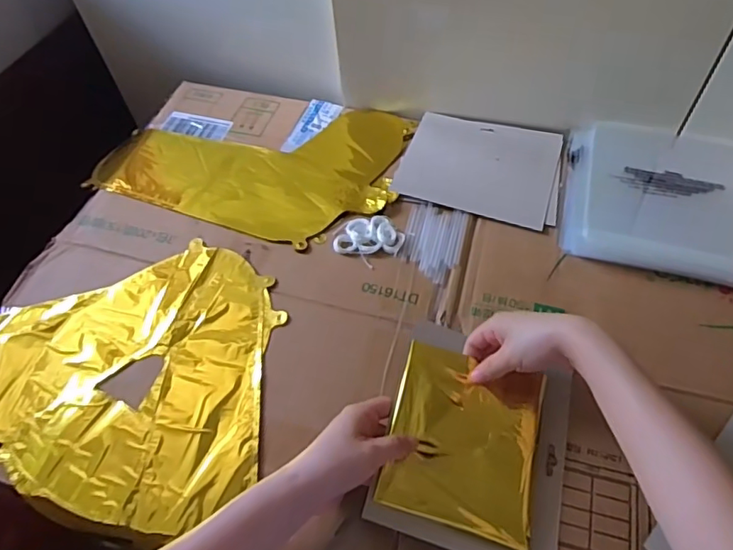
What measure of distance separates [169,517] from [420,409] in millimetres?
244

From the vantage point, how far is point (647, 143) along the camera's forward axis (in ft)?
2.295

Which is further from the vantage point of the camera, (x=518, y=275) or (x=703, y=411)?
(x=518, y=275)

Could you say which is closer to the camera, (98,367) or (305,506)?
(305,506)

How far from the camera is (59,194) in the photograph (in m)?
1.124

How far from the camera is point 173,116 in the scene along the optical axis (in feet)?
2.652

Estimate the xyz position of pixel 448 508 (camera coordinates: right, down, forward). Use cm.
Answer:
(7.0, 19.7, 47.6)

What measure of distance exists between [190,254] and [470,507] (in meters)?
0.411

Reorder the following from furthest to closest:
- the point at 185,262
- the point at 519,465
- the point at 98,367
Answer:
1. the point at 185,262
2. the point at 98,367
3. the point at 519,465

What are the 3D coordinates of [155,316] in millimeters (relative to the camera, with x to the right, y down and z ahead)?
(-234, 45, 614)

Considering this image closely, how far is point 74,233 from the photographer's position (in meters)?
0.692

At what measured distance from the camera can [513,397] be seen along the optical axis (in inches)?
21.36

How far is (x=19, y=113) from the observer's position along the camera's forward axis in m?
0.986

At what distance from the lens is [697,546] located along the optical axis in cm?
35.9

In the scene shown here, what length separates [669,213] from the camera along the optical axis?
0.640m

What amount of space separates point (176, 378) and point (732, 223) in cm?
64.8

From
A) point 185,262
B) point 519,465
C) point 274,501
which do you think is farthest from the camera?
point 185,262

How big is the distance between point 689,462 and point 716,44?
47.8 cm

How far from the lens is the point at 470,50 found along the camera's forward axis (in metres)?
0.693

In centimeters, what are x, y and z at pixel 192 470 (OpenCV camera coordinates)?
(-16.2, 18.1, 52.5)

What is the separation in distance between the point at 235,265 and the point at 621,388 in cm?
42.5

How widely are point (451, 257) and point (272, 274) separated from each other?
20.9 cm

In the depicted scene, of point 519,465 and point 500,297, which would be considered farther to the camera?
point 500,297
